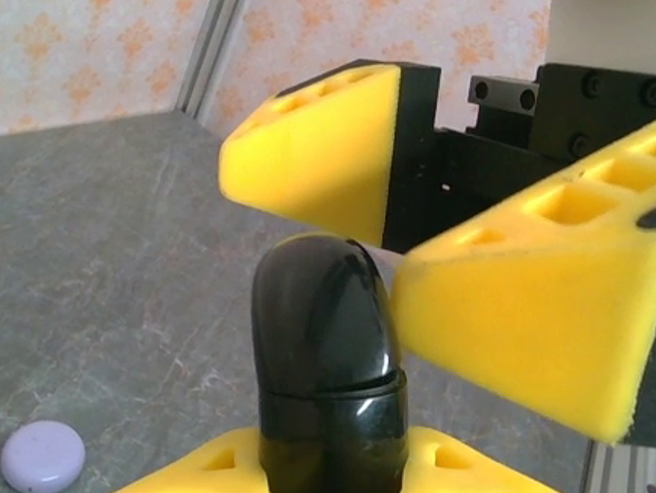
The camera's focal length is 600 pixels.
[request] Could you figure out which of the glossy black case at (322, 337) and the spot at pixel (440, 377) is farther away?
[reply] spot at pixel (440, 377)
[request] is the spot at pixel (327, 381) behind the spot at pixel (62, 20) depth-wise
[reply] No
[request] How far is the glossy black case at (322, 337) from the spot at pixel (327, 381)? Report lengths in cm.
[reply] 0.5
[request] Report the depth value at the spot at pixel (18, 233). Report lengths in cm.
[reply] 54.2
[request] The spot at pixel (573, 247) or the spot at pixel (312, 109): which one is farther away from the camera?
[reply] spot at pixel (312, 109)
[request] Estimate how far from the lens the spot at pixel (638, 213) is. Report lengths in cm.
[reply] 8.3
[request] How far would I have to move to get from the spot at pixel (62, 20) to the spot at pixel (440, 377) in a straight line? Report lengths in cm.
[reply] 57.5
